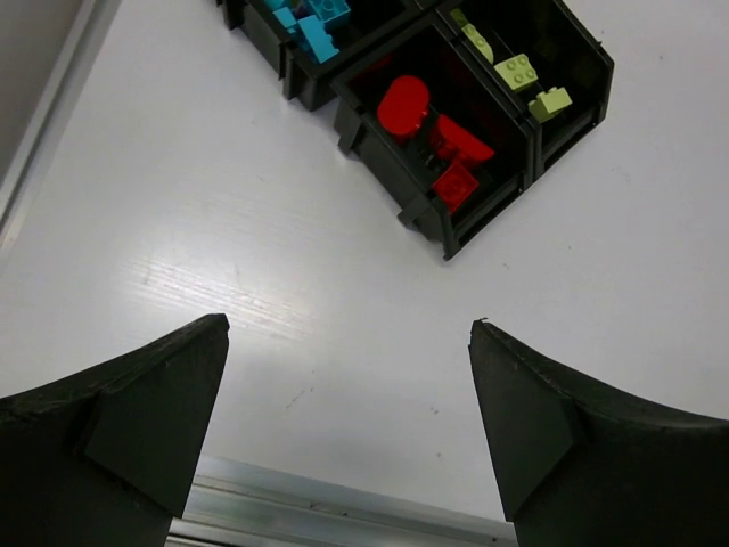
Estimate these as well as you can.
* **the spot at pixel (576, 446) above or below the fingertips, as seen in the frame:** below
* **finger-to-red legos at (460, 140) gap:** 32.6 cm
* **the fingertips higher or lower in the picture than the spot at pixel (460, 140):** lower
